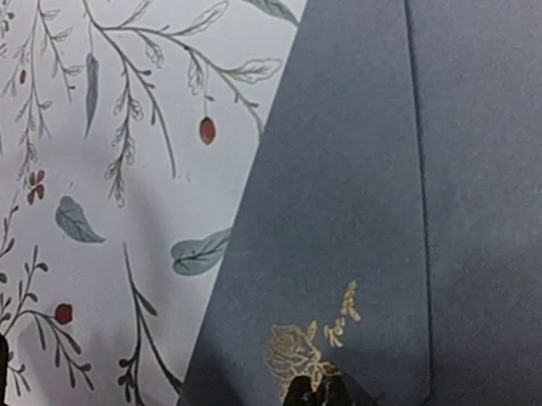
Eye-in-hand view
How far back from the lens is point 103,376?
Approximately 14.3 cm.
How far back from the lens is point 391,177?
Approximately 10.2 cm.
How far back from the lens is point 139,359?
Approximately 13.5 cm.
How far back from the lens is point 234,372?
Approximately 11.6 cm.
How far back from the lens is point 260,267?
Approximately 11.7 cm.
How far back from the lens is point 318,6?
Approximately 12.0 cm.
